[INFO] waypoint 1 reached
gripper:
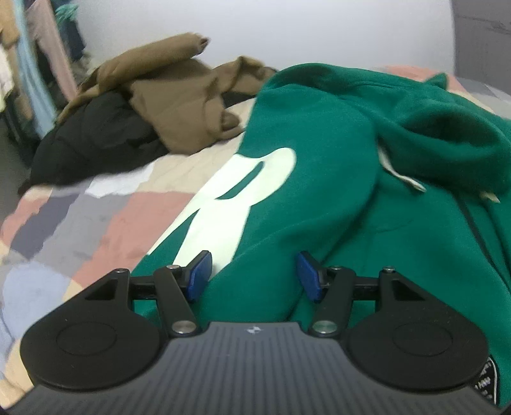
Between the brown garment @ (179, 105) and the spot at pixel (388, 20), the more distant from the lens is the spot at pixel (388, 20).
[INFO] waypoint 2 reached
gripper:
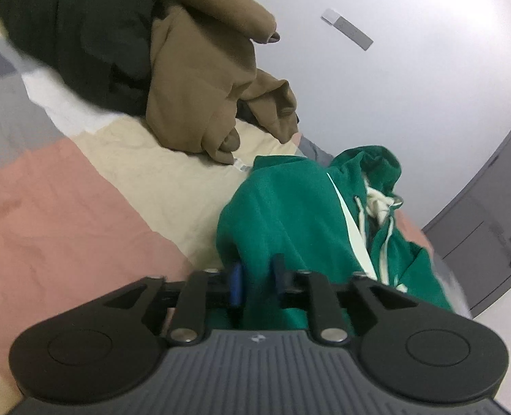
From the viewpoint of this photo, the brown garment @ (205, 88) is 31.6 cm away.
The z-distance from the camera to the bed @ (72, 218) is 17.7 cm.
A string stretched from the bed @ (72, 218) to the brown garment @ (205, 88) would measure 23.5 cm.
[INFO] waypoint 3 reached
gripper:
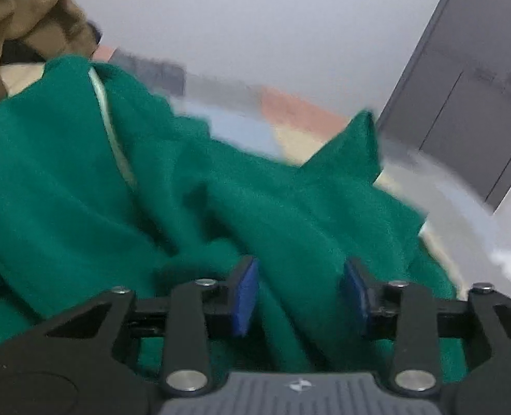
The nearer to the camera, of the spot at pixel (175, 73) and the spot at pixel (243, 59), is the spot at pixel (175, 73).
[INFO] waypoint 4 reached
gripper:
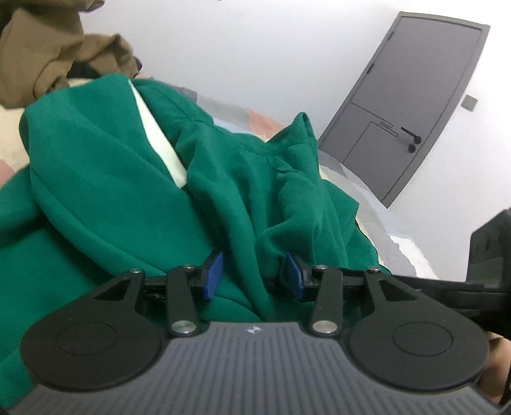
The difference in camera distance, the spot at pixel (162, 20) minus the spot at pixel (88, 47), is 79.6 cm.
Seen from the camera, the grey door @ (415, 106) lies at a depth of 124.0 cm.
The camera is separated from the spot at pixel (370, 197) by 81.0 cm.
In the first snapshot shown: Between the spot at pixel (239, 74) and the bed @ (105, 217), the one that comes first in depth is the bed @ (105, 217).
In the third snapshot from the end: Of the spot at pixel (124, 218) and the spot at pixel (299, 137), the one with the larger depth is the spot at pixel (299, 137).
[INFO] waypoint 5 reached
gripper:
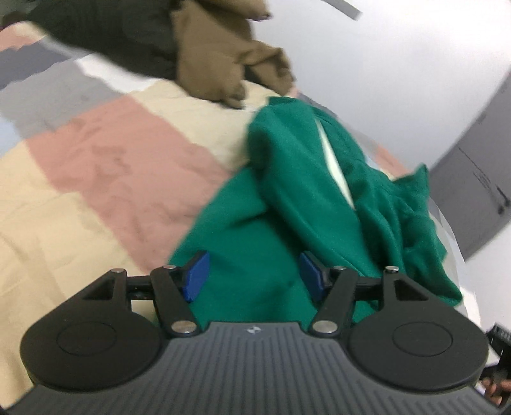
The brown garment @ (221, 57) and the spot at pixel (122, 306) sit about 45.3 cm from each other.
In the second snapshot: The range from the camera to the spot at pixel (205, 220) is 27.5 cm.
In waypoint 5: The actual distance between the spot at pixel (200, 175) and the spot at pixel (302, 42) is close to 164.4 cm.
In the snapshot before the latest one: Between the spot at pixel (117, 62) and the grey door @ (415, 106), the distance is 162.4 cm.
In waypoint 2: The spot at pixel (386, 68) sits 132.5 cm from the camera.
